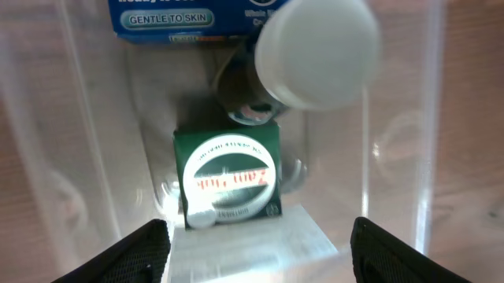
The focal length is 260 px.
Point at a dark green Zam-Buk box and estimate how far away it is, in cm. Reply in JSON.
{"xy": [228, 159], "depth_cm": 14.7}
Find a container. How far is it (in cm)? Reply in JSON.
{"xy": [100, 93], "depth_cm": 15.5}
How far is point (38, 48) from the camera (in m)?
0.144
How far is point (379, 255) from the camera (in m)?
0.075
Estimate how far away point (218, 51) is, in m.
0.165
